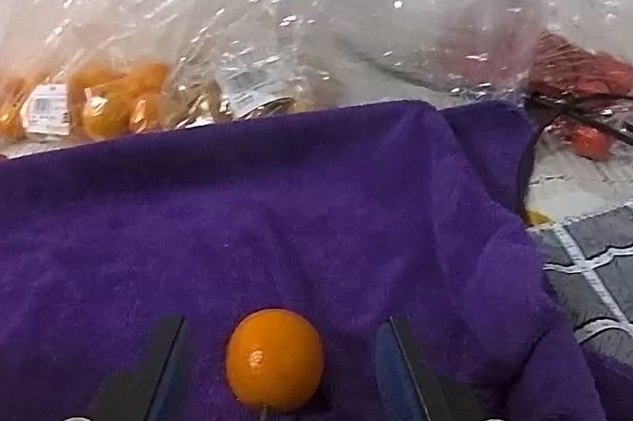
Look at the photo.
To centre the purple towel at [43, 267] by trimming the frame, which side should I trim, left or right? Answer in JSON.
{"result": "right"}

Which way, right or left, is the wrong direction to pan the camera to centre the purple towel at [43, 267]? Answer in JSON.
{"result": "right"}

